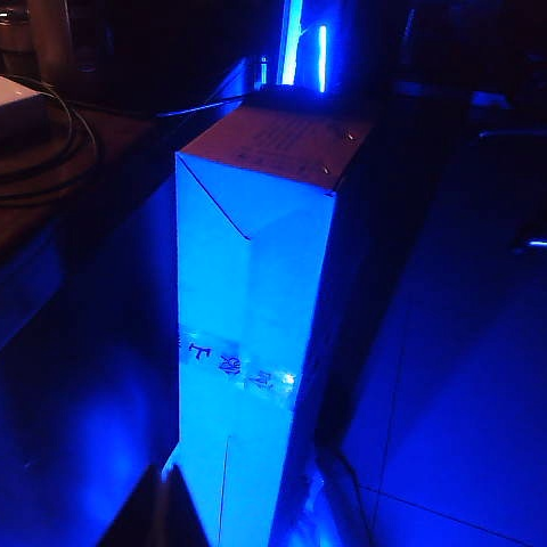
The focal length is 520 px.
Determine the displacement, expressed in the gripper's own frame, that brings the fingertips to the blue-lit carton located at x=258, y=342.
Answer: 0.041 meters right, 0.188 meters down and 0.269 meters forward.
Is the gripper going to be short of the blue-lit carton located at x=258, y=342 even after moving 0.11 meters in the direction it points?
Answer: Yes.
